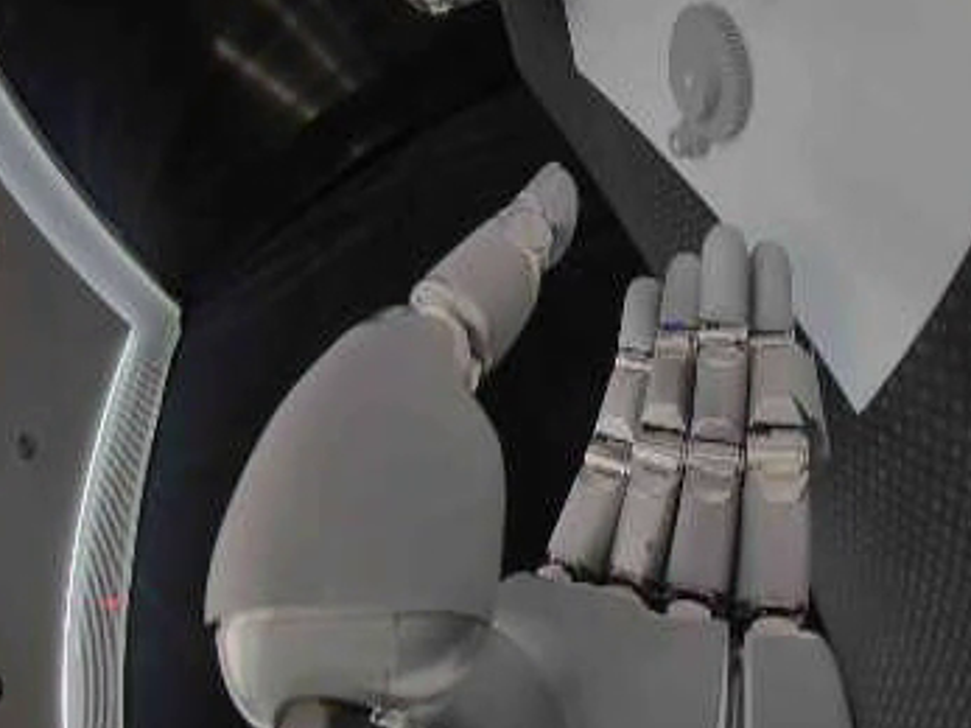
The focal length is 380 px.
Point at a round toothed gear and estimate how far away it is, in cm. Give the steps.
Position in the image: (709, 63)
Opposite edges: (710, 4), (710, 144)
Span in the image = 144 − 4 = 140 px
Physical span ≈ 6.1 cm
Depth = focal length × physical span / span in the image = 380 × 6.1 / 140 = 16.6 cm
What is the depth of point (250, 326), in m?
1.127
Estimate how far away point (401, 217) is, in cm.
118.5
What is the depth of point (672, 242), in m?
0.330
